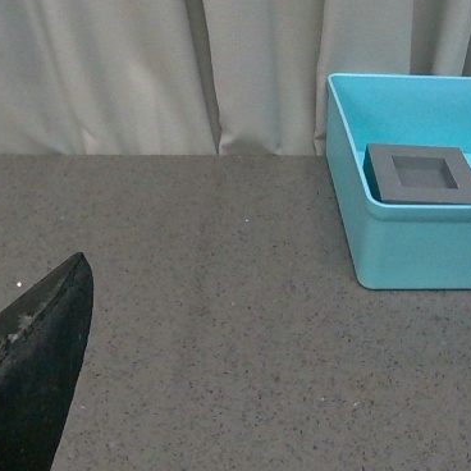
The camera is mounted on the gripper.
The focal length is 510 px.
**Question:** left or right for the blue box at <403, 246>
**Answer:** Right for the blue box at <403, 246>.

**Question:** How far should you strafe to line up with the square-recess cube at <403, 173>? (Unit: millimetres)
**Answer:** 133 millimetres to the right, approximately.

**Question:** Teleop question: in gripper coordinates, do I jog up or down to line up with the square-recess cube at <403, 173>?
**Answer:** The gripper should go down.

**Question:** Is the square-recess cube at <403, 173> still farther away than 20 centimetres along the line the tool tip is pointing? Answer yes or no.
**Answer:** Yes

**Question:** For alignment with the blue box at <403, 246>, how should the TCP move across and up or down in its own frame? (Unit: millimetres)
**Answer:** You'd move 114 millimetres to the right and 192 millimetres down.

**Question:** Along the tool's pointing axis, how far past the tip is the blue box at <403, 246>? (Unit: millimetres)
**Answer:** 248 millimetres forward.

